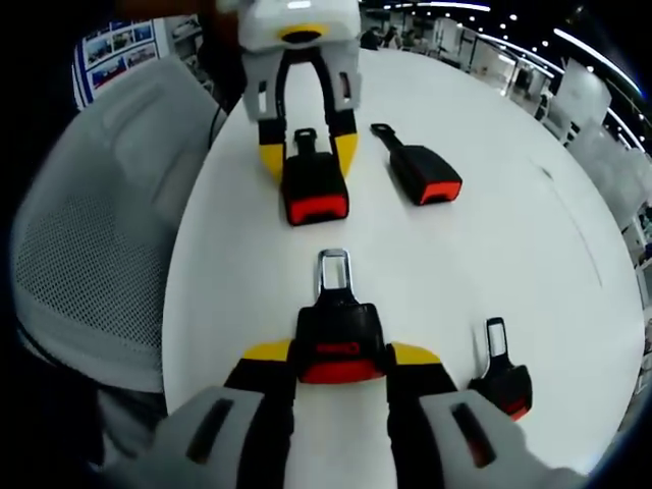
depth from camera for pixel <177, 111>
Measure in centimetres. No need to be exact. Approximately 21cm
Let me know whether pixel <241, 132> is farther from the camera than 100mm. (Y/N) Y
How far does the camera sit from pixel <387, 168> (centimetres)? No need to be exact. Approximately 21cm
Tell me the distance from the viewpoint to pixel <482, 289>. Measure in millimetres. Approximately 142mm
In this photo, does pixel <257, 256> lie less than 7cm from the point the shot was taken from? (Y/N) N
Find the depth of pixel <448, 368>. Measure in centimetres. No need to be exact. Approximately 11cm
